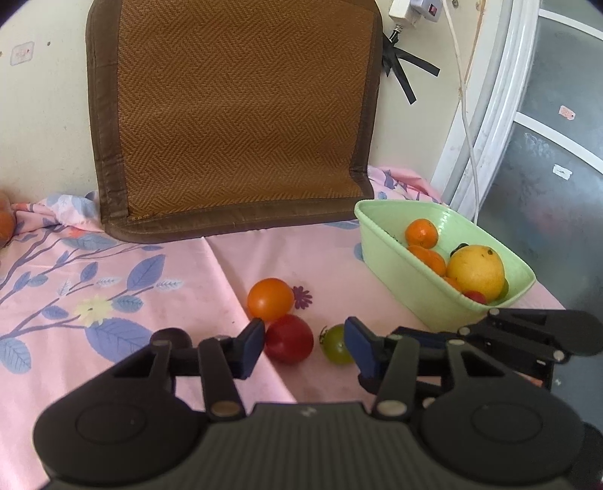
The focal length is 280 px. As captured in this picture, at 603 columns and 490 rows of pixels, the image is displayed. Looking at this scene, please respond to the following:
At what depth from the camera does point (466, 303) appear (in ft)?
0.550

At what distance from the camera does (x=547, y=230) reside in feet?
1.288

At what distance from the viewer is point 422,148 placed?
51.2cm

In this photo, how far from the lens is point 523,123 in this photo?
381mm

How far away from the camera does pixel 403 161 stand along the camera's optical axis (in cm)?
50.6

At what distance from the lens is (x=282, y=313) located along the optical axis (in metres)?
0.184

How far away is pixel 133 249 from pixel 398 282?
243 mm

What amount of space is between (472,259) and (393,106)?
32.1cm

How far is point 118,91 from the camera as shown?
20.8 cm

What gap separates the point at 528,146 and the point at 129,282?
0.647m

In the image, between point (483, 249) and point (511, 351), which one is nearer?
point (511, 351)

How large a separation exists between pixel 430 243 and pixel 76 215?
0.403 metres

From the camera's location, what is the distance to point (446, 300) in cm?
18.4

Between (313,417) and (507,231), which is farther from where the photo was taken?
(507,231)

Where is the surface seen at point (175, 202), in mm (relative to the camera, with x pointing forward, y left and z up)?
(297, 154, 67)

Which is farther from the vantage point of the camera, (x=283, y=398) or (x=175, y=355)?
(x=283, y=398)

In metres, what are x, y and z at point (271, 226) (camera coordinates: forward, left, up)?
(0.310, 0.041, 0.037)

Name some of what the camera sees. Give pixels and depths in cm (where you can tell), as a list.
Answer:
- green basket (399, 264): 22.3 cm
- yellow citrus (478, 270): 22.2 cm
- green tomato (336, 344)
- red tomato (289, 338): 15.4 cm
- pink floral cloth (113, 294): 17.5 cm
- orange tomato (270, 299): 18.2 cm
